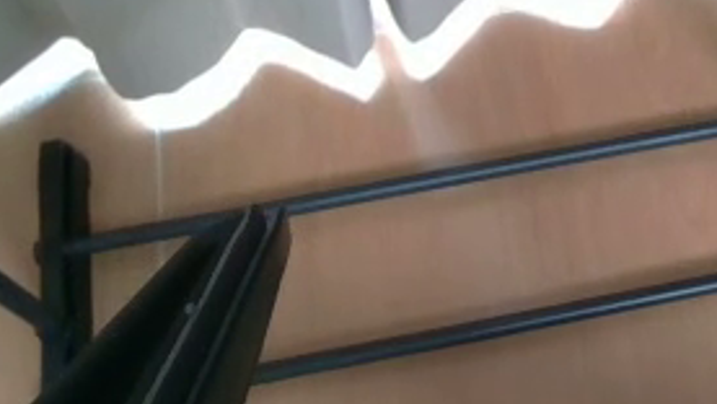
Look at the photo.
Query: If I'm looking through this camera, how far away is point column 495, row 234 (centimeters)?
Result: Roughly 83.4cm.
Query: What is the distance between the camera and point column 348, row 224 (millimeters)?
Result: That's 868mm.
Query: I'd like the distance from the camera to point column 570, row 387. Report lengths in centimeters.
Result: Looks like 75.3cm.
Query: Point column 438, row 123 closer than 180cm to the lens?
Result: Yes
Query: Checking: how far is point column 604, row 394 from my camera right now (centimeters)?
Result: It's about 74.4cm away.
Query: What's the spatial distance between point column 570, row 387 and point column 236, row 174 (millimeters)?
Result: Best guess: 404mm.
